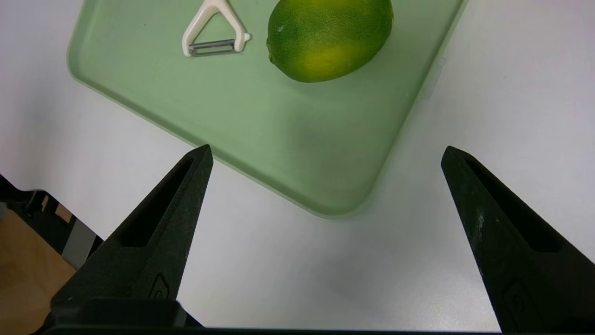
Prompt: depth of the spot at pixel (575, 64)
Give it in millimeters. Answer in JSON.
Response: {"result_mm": 184}

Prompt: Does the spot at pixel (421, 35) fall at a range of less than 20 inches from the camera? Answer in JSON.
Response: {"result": true}

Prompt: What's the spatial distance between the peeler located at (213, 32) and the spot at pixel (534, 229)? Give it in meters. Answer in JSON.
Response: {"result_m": 0.288}

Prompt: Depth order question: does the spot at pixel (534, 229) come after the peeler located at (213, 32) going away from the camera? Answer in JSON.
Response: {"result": false}

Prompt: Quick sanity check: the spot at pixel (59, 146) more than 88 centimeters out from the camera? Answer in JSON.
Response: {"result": false}

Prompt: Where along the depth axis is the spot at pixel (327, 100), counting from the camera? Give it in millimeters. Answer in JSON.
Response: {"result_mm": 238}

